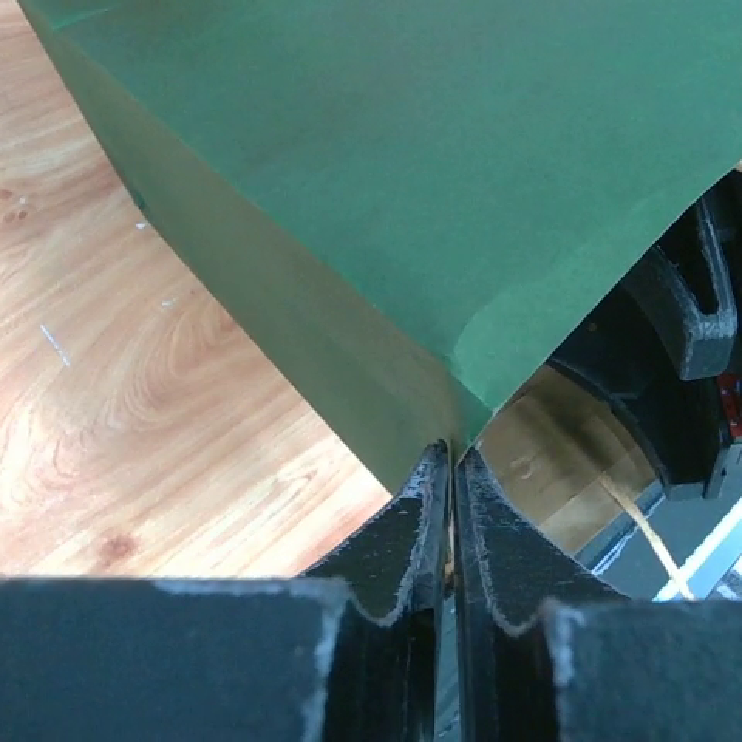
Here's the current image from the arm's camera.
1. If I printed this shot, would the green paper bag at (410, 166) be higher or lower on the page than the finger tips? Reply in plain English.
In the shot, the green paper bag at (410, 166) appears higher than the finger tips.
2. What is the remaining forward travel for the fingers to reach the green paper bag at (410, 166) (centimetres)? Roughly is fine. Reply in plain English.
Measured along the approach axis, the fingertips are short of the green paper bag at (410, 166) by 5 centimetres.
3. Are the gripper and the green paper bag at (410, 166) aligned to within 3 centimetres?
No
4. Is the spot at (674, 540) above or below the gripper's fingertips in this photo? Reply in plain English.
In the photo, the spot at (674, 540) is below the gripper's fingertips.
